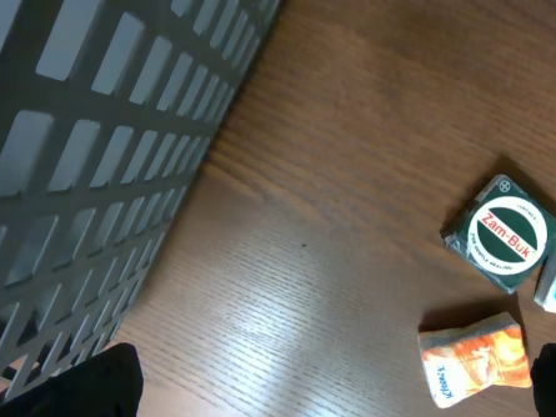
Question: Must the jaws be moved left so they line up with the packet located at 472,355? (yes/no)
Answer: No.

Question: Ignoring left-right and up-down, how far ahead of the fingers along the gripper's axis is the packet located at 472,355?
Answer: Approximately 5.8 inches.

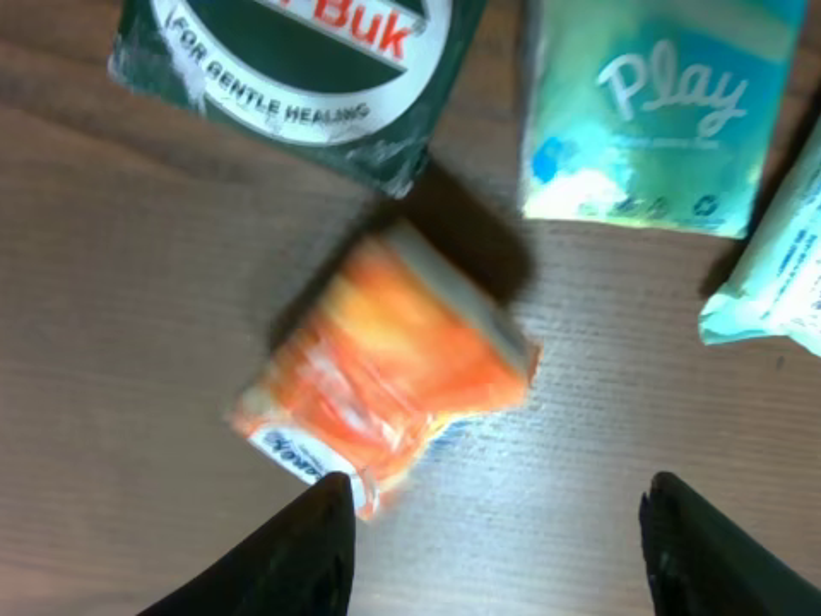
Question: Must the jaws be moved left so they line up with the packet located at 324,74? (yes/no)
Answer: Yes.

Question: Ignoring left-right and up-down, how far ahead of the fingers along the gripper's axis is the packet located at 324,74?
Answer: Approximately 1.8 inches.

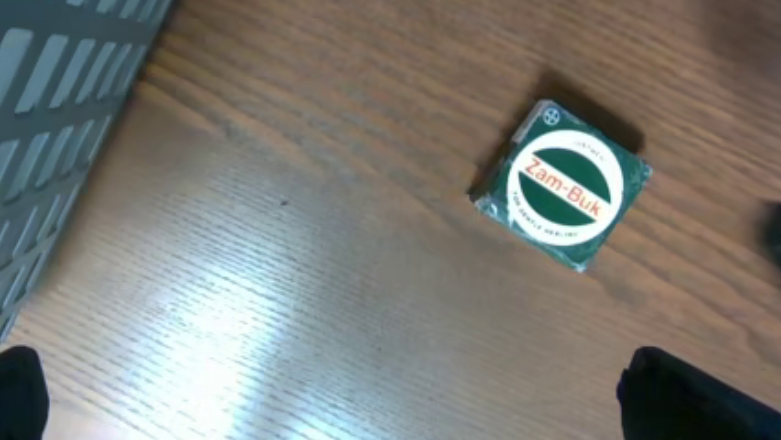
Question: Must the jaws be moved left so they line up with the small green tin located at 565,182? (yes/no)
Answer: No.

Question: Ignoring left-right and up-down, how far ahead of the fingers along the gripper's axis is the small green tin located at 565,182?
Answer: Approximately 7.3 inches.

